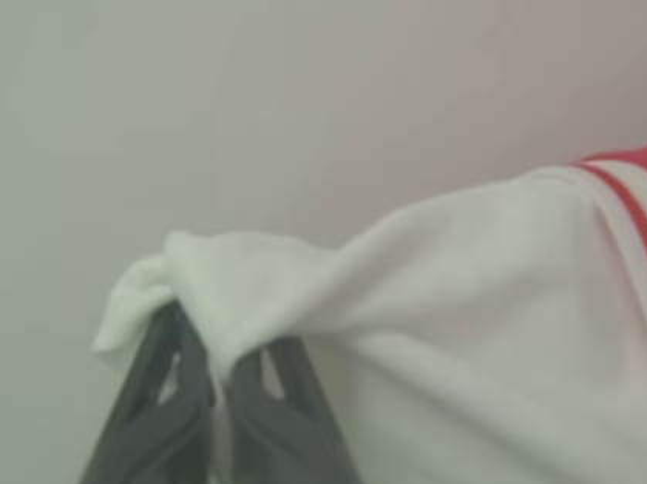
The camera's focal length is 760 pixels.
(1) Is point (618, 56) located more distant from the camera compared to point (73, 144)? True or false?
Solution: true
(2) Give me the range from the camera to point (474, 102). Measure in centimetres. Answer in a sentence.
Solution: I'd estimate 31.9 cm.
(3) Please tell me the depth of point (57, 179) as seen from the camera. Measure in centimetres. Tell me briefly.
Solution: Close to 28.4 cm.
